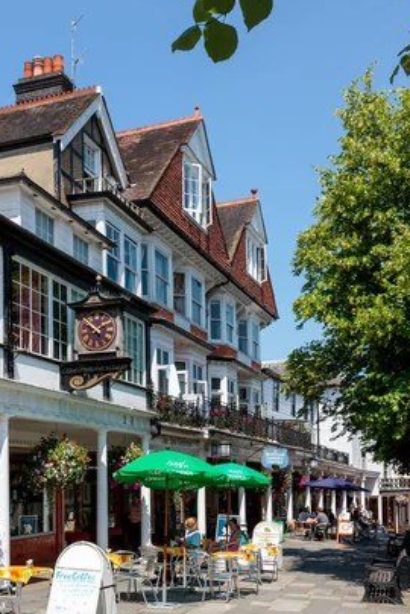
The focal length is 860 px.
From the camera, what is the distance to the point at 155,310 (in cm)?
2617

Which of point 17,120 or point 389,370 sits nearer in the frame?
point 389,370

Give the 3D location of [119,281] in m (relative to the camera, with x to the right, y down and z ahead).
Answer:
(-2.50, -0.73, 25.11)

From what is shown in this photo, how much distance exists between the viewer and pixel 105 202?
23.9m

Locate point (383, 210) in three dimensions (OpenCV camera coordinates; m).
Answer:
(3.94, -2.13, 19.14)

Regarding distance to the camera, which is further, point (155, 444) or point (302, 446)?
point (302, 446)

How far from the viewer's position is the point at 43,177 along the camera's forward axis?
75.2ft

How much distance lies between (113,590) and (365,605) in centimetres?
606

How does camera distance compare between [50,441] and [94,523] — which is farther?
[94,523]

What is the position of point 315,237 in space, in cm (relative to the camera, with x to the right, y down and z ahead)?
(258, -162, 2028)

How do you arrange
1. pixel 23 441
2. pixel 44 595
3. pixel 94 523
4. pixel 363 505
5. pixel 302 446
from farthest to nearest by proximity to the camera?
pixel 363 505, pixel 302 446, pixel 94 523, pixel 23 441, pixel 44 595

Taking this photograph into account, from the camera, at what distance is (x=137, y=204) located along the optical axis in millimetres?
27277

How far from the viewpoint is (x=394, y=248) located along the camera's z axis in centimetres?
1675

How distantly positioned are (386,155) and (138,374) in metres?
10.2

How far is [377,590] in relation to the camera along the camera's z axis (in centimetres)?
1630

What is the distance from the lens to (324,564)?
81.1 feet

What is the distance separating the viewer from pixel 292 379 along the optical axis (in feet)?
70.7

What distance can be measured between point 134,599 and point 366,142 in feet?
36.6

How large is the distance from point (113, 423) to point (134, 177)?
1040 centimetres

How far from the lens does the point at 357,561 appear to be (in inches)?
1015

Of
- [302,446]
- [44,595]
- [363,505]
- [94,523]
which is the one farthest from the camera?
[363,505]

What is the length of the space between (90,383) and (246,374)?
815 inches

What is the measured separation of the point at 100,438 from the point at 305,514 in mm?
20862
